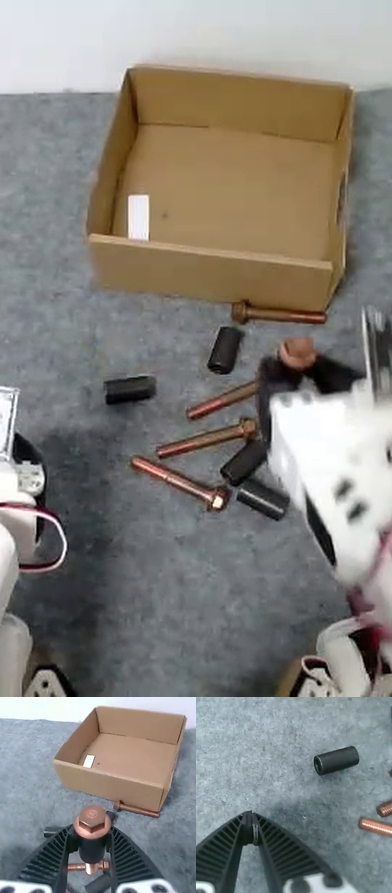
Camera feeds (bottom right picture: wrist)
[request] Width across the loose black sleeve near <337, 760>, please. (in mm) Reply in plain English.
[reply] For the loose black sleeve near <337, 760>, the width is 18 mm.
